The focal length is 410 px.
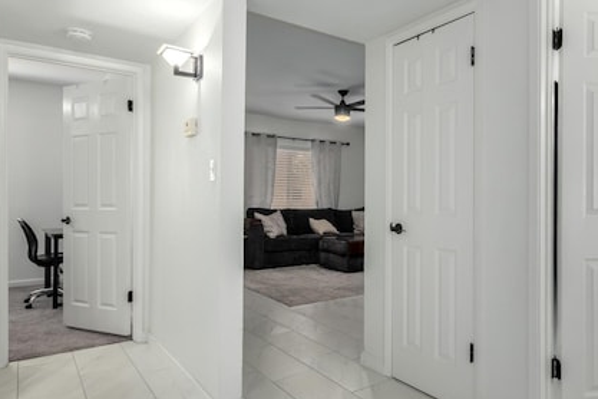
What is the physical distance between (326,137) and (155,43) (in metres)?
5.19

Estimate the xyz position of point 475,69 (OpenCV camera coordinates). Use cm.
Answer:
(95, -70, 212)

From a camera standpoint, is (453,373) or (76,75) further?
(76,75)

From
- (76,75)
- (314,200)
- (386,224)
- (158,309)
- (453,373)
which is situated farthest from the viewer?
(314,200)

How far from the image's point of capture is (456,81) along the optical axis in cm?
223

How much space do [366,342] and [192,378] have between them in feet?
3.76

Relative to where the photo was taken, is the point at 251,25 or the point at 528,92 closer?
the point at 528,92

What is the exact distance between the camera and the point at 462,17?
2.20m

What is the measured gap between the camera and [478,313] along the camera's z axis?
81.9 inches

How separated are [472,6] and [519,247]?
1302 mm

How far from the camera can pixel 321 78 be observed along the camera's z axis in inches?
201

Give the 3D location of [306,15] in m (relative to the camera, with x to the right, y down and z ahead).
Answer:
(0.06, -1.10, 2.50)

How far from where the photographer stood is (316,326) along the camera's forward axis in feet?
12.2

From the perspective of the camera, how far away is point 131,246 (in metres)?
3.55

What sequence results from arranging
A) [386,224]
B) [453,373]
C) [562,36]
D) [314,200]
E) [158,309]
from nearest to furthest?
[562,36]
[453,373]
[386,224]
[158,309]
[314,200]

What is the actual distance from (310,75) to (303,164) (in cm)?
303

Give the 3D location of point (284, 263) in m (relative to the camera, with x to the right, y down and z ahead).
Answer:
(-0.19, 1.00, 6.56)

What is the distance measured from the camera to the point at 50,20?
2786 millimetres

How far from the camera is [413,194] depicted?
253 cm

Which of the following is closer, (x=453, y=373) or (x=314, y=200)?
(x=453, y=373)

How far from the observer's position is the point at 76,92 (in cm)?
387

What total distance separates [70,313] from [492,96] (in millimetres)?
3768

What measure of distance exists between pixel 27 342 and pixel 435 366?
3128 millimetres
